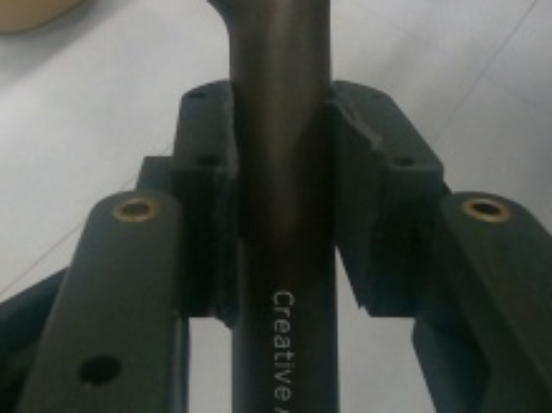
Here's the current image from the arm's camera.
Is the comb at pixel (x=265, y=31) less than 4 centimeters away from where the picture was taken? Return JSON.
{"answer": false}
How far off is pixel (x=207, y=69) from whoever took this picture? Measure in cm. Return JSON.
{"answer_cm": 27.3}
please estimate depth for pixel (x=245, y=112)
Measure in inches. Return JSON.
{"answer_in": 3.8}
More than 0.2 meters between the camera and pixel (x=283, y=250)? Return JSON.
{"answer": false}
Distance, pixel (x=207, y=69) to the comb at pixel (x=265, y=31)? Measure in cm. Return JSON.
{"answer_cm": 18.6}
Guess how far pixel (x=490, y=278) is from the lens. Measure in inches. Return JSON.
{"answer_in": 2.6}
